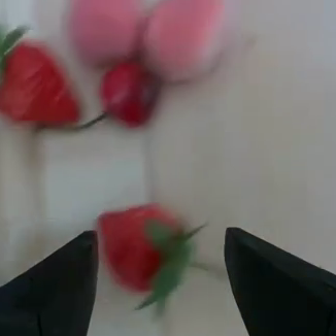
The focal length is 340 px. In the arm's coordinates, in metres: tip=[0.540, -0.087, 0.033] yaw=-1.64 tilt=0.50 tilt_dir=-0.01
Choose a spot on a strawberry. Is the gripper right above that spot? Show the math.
Strawberry: pixel (141, 249)
Spot straight below the gripper: (157, 242)
Offset right in the picture: about -0.007 m
Offset up in the picture: about -0.002 m
Picture right, in the arm's axes = (cos(yaw), sin(yaw)) = (cos(-1.64), sin(-1.64)) = (-0.069, -0.998)
Picture up, in the arm's axes = (-sin(yaw), cos(yaw)) = (0.998, -0.069)
Move = offset right * picture right + offset up * picture up = -0.007 * (-0.069, -0.998) + (-0.002) * (0.998, -0.069) = (-0.002, 0.007) m
Target = tip + move = (0.540, -0.087) + (-0.002, 0.007) = (0.538, -0.080) m
Distance to move = sqrt((-0.002)^2 + 0.007^2) = 0.007 m
Lined up (within 0.02 m)? 0.007 < 0.02, so yes
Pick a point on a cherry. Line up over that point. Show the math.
Cherry: pixel (131, 91)
Spot straight below the gripper: (157, 242)
Offset right in the picture: about -0.010 m
Offset up in the picture: about 0.057 m
Picture right, in the arm's axes = (cos(yaw), sin(yaw)) = (cos(-1.64), sin(-1.64)) = (-0.069, -0.998)
Picture up, in the arm's axes = (-sin(yaw), cos(yaw)) = (0.998, -0.069)
Move = offset right * picture right + offset up * picture up = -0.010 * (-0.069, -0.998) + 0.057 * (0.998, -0.069) = (0.058, 0.006) m
Target = tip + move = (0.540, -0.087) + (0.058, 0.006) = (0.598, -0.081) m
Distance to move = sqrt(0.058^2 + 0.006^2) = 0.058 m
Lined up to begin with (within 0.02 m)? 0.058 >= 0.02, so no
